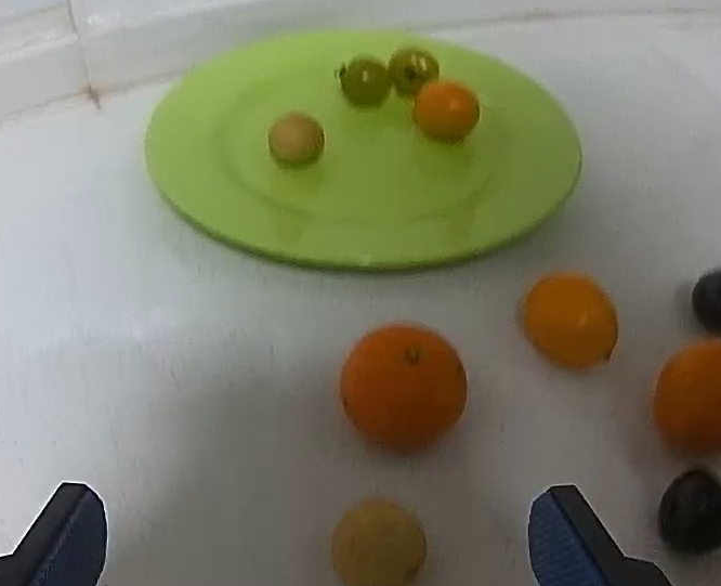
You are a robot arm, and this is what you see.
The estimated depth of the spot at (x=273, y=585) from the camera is 18 centimeters.
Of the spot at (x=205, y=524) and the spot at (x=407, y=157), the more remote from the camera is the spot at (x=407, y=157).
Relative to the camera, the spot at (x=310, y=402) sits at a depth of 23 centimeters.
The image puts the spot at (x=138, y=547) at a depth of 18 centimeters.
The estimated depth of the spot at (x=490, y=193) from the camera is 30 centimeters.
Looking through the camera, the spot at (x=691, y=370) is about 20 centimeters away.
